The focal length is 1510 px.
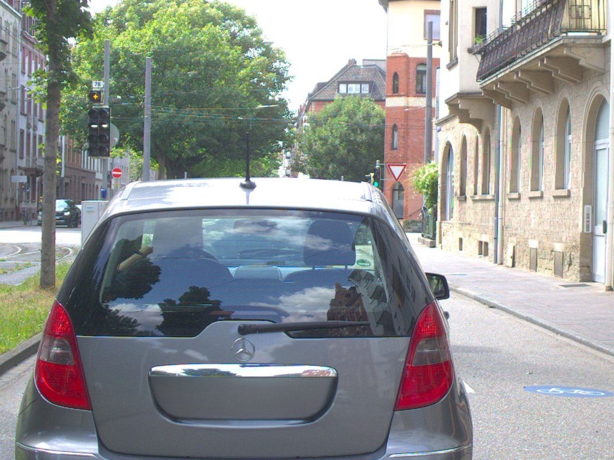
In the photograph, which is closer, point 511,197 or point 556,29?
point 556,29

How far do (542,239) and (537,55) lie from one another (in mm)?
5036

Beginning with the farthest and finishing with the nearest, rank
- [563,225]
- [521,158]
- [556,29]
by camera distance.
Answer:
[521,158], [563,225], [556,29]

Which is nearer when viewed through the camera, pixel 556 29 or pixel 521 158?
pixel 556 29

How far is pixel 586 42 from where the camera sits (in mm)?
27445

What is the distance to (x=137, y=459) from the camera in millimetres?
5446

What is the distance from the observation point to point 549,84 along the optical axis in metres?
32.5

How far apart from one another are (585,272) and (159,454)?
997 inches

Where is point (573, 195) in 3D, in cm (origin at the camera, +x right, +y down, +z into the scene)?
(558, -72, 3150)

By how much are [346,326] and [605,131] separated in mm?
24555

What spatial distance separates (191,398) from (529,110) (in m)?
32.5

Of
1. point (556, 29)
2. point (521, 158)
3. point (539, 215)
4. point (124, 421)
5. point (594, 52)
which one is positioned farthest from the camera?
point (521, 158)

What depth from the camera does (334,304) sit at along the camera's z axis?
5600 mm

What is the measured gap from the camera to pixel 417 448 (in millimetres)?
5495

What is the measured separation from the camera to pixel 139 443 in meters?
5.48

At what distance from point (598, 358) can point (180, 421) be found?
35.9 ft

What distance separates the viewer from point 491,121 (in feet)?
143

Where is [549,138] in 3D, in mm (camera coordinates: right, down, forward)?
(5659, -2128, 35171)

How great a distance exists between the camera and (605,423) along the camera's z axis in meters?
10.8

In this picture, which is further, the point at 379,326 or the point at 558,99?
the point at 558,99

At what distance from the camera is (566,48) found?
1123 inches

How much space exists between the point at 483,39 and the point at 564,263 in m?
10.3

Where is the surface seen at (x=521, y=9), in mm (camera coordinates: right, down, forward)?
(5544, -5666, 38874)
